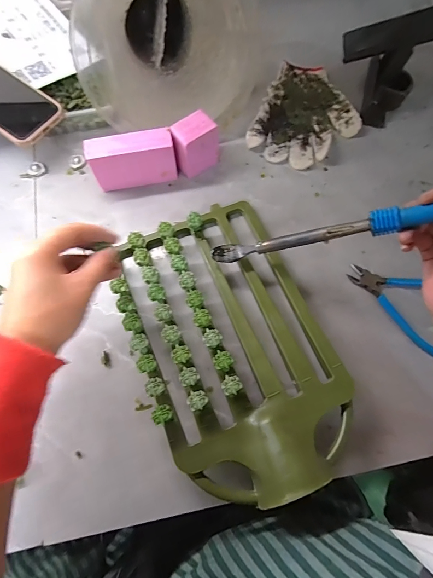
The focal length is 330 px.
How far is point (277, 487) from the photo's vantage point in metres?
0.294

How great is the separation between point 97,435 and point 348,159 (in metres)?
0.506

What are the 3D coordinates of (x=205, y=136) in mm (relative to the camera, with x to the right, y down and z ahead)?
(-14, -199, 425)

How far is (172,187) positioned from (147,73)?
17.8cm

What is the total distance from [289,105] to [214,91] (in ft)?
0.423

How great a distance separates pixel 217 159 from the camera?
18.94 inches

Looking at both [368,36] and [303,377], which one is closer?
[303,377]

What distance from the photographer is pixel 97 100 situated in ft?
1.355

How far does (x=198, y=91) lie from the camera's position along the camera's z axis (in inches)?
18.94

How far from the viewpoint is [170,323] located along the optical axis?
0.378m

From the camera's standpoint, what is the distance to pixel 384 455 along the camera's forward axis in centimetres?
36.4

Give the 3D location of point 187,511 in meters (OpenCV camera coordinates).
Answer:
(-0.030, 0.230, 0.337)

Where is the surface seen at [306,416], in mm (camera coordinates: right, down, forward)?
(90, 127, 325)

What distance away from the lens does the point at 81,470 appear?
0.351 m

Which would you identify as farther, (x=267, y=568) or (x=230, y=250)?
(x=230, y=250)

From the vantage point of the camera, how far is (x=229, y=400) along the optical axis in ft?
1.117

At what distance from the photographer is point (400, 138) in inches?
20.39

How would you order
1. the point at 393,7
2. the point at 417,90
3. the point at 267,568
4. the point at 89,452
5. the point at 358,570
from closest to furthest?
the point at 358,570 → the point at 267,568 → the point at 89,452 → the point at 417,90 → the point at 393,7

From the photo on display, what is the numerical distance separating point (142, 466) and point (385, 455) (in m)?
0.269

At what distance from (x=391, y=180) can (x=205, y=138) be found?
0.921ft

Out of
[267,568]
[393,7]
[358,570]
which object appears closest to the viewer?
[358,570]

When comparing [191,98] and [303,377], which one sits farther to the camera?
[191,98]

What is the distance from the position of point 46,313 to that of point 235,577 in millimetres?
291
